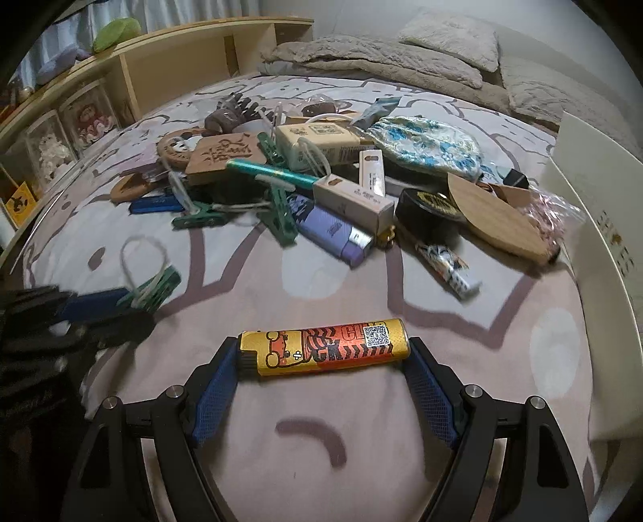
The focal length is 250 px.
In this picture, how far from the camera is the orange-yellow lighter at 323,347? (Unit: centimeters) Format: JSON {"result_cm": 10.3}
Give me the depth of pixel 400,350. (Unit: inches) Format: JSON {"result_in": 4.0}
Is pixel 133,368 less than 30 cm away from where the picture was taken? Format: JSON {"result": true}
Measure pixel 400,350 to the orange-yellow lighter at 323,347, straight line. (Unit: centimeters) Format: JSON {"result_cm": 3.4}
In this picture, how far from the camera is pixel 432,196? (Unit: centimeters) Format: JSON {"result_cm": 15.7}
